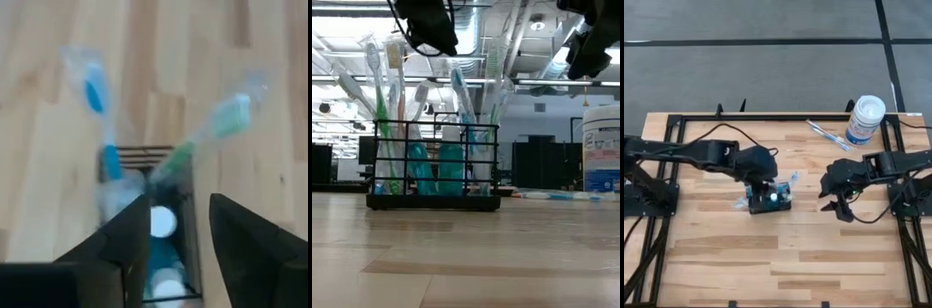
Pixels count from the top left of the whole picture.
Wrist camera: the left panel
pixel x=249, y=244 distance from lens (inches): 2.8
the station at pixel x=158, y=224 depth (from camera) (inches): 8.0
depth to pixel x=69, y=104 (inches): 13.2
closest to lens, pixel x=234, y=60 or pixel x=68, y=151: pixel x=68, y=151
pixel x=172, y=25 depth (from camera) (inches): 14.8
